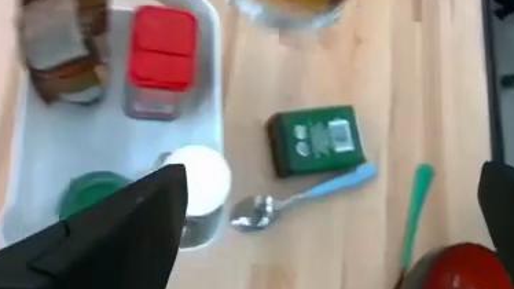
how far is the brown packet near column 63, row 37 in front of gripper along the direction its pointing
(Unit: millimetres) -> 218 millimetres
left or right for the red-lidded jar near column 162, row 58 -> left
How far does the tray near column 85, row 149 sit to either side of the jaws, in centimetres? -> 18.0 centimetres to the left
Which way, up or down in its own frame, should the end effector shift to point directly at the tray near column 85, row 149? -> down
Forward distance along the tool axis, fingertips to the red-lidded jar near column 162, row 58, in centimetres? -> 21.4 centimetres
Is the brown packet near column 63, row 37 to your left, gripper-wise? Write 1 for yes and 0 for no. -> 1
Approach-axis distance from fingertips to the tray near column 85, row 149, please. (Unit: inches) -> 9.0 inches
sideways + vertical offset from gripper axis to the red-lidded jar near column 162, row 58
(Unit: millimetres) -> 105 millimetres to the left and 23 millimetres down
